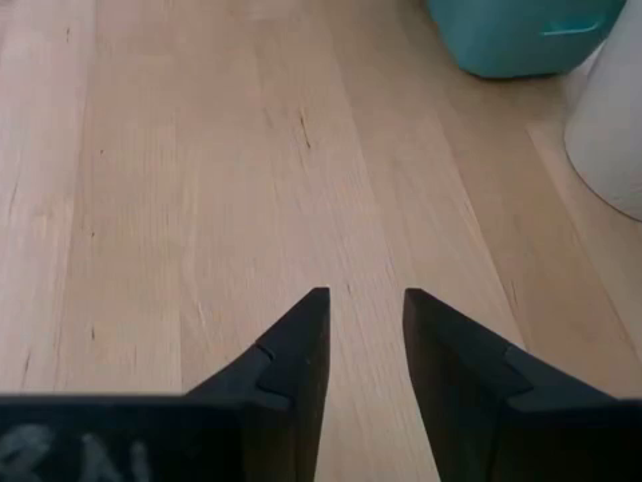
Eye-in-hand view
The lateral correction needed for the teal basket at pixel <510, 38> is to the right.
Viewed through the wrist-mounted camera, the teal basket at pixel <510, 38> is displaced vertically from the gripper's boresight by 3.0 inches up.
